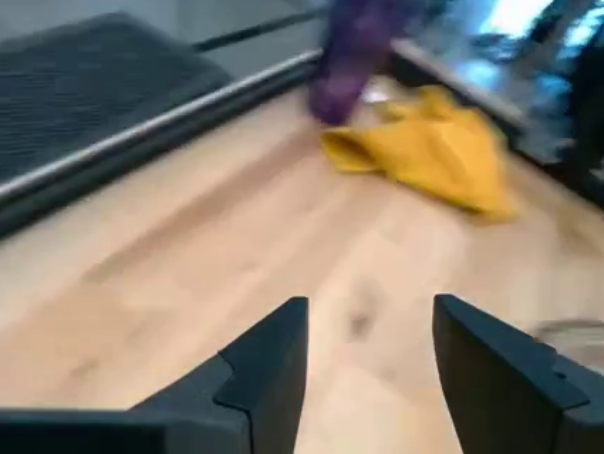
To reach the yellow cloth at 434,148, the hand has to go right.
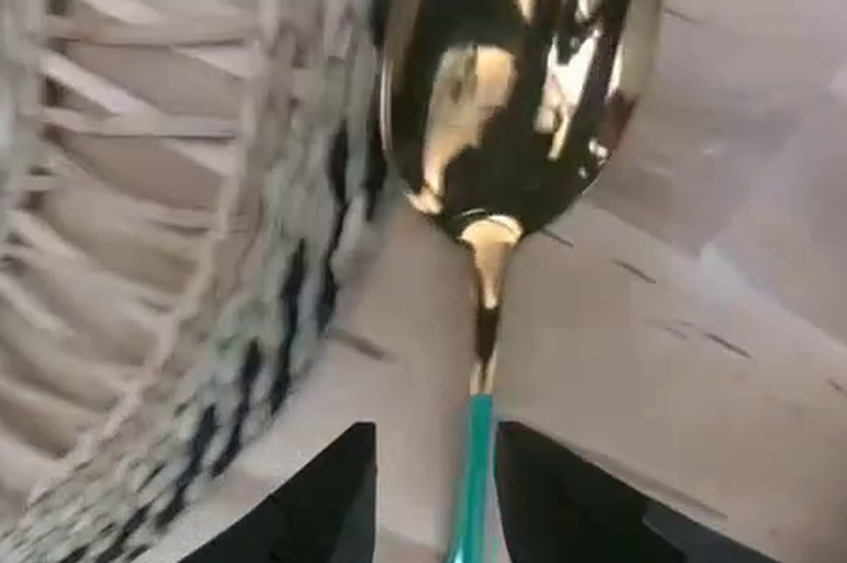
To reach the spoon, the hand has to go right.
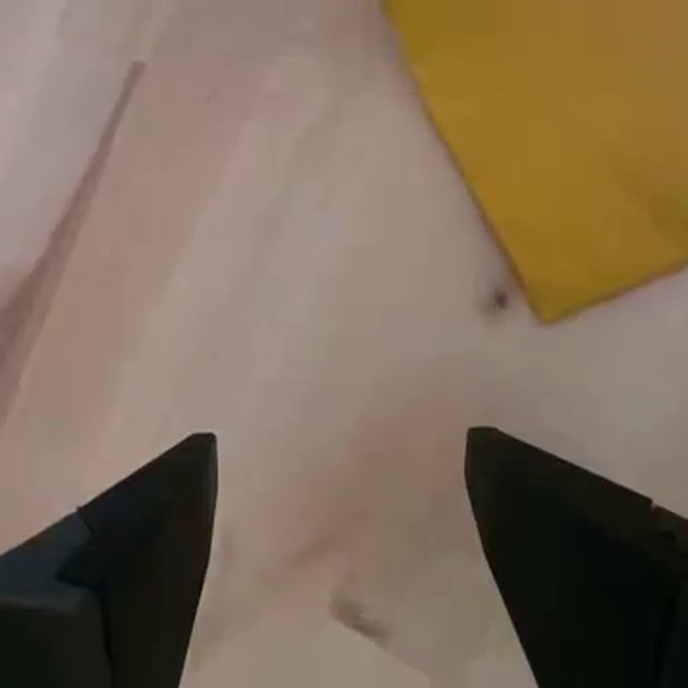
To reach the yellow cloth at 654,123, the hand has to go right.
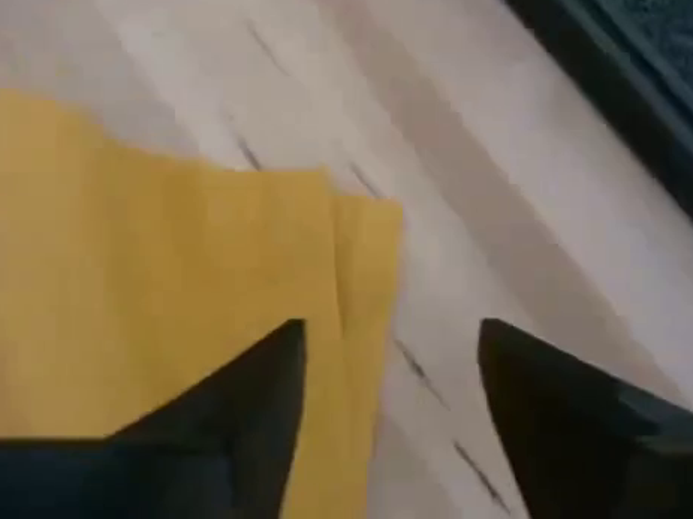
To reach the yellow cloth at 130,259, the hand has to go left.
